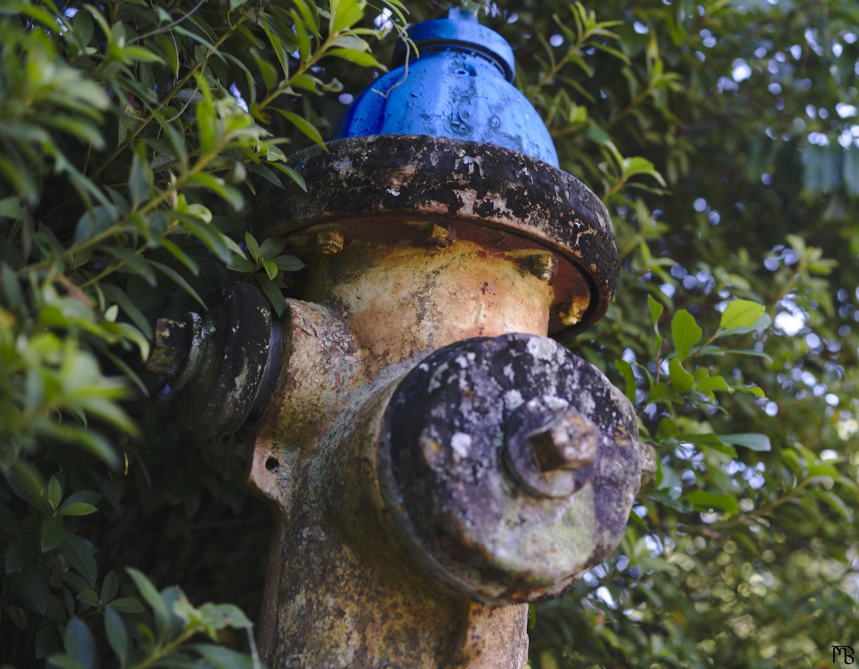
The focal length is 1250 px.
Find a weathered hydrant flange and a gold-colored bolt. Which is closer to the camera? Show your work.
Weathered hydrant flange: at (451, 200), depth ≈ 80.6 cm
Gold-colored bolt: at (565, 442), depth ≈ 71.4 cm
Depths: 71.4 < 80.6
Closer: gold-colored bolt
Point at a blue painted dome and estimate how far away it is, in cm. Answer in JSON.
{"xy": [451, 92], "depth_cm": 87.1}
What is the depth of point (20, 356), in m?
0.59
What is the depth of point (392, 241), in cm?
85.4
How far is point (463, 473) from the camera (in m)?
0.72
